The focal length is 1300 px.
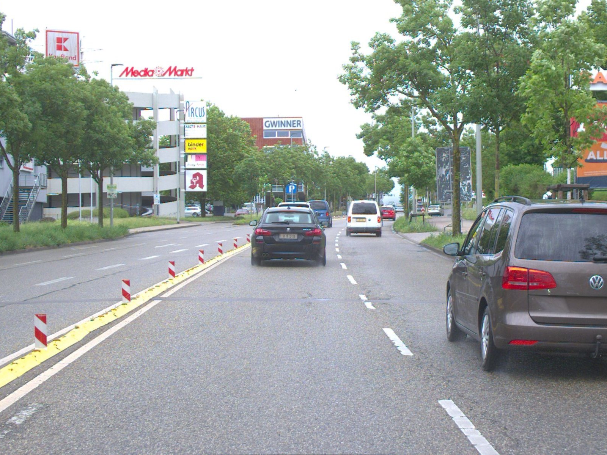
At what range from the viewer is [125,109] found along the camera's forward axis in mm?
67055

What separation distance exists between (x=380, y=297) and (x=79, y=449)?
527 inches

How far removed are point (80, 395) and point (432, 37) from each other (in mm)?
34860

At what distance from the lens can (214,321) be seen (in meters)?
16.8

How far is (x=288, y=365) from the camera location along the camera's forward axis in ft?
39.7

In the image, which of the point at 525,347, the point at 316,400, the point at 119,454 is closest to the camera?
the point at 119,454

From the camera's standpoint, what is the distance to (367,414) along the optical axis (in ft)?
31.1

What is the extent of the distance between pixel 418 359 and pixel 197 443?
4.75 metres

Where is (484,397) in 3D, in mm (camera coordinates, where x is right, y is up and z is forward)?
(1415, -1321, 10175)

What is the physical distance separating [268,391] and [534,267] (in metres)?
2.43

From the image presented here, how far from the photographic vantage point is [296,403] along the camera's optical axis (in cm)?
1007

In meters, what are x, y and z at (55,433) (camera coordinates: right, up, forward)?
(-1.65, -1.36, 8.63)

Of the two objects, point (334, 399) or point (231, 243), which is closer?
point (334, 399)

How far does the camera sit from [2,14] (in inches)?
1824

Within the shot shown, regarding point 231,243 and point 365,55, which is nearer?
point 231,243

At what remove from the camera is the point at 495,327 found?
1168 cm

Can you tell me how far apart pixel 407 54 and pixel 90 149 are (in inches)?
994

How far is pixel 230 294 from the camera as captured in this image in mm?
21258

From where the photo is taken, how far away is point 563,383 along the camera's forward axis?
11.1m

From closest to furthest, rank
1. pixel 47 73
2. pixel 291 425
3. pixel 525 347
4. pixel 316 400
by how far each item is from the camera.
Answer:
pixel 291 425 → pixel 316 400 → pixel 525 347 → pixel 47 73

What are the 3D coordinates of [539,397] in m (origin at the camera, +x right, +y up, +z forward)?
(1.88, -1.34, 10.36)

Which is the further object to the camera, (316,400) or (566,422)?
(316,400)

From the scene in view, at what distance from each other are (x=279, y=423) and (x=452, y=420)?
1.24 m
